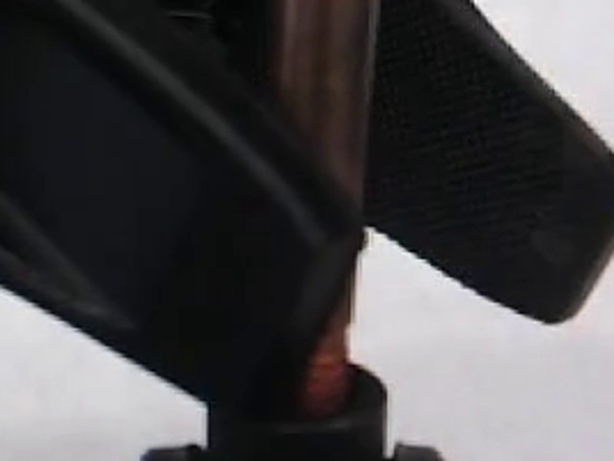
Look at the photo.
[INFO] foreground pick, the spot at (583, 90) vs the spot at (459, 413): The spot at (459, 413).
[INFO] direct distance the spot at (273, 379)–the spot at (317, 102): 2.6 centimeters.
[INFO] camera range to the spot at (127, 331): 10.7 centimeters.
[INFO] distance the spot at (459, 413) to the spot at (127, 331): 34.4 centimeters.
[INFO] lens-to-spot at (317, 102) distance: 10.6 centimeters.
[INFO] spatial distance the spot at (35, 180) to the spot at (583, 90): 43.8 centimeters.
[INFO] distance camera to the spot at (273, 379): 10.4 centimeters.
